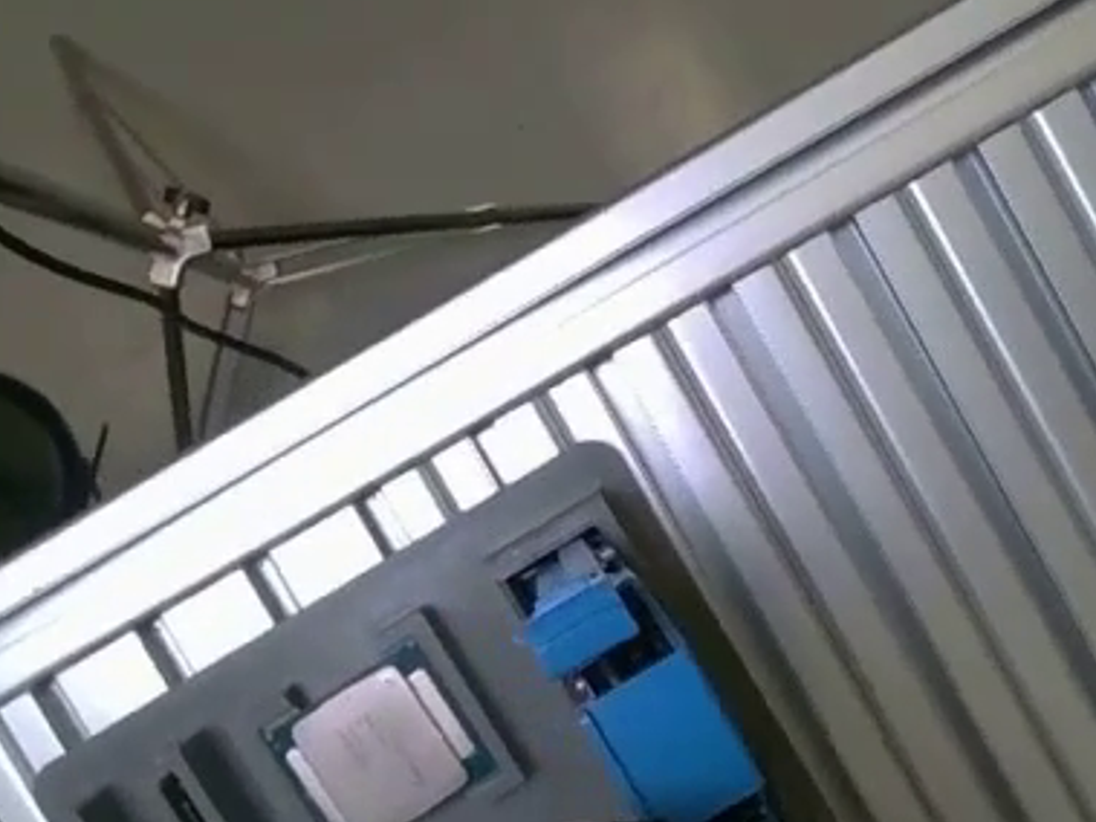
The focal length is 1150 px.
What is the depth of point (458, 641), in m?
0.340
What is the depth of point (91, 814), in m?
0.335
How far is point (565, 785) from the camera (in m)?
0.339
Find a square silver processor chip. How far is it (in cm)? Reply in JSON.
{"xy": [380, 756], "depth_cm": 33.0}
